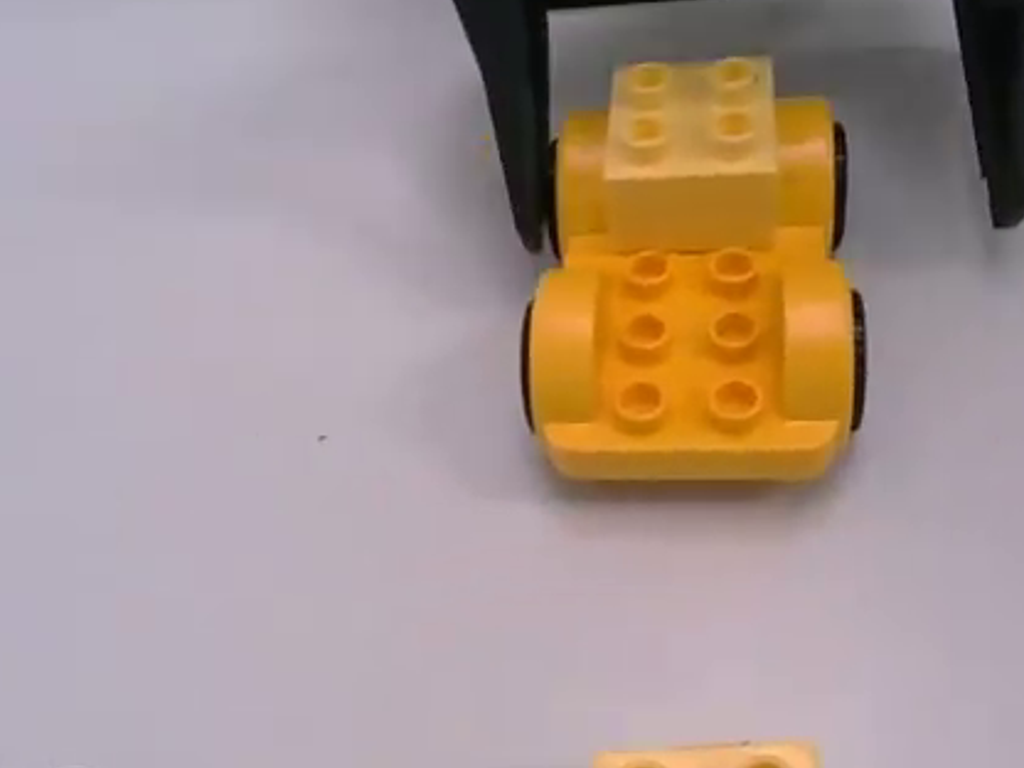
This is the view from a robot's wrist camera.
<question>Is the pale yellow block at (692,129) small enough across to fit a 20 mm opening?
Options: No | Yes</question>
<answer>No</answer>
